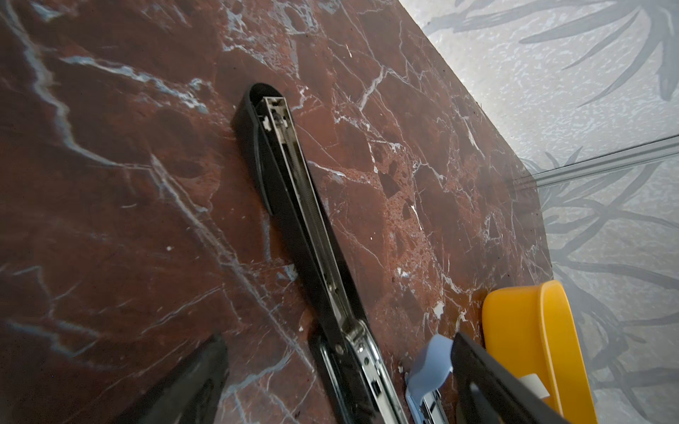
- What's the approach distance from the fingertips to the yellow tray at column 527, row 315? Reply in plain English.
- The approach depth from the fingertips to the yellow tray is about 0.118 m.
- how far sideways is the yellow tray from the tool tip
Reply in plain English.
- Seen from the wrist camera, the yellow tray is offset from the fingertips by 0.206 m right.
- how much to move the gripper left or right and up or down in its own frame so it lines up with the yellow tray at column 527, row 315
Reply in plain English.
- To line the gripper up with the yellow tray at column 527, row 315 in its own frame, it should move 0.206 m right and 0.122 m down.
